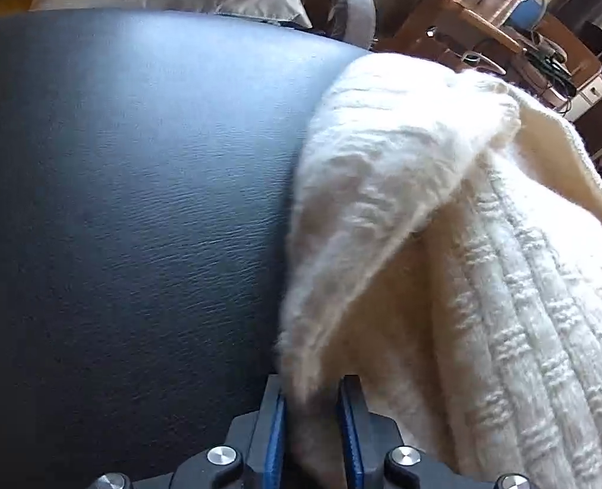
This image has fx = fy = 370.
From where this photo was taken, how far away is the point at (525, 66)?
~1131 millimeters.

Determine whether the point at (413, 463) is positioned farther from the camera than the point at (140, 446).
No.

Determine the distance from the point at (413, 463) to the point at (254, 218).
~118 millimeters.

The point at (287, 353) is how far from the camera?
~109 millimeters.

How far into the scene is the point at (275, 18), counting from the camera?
~599 millimeters.

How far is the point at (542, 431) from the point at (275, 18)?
~722 millimeters.

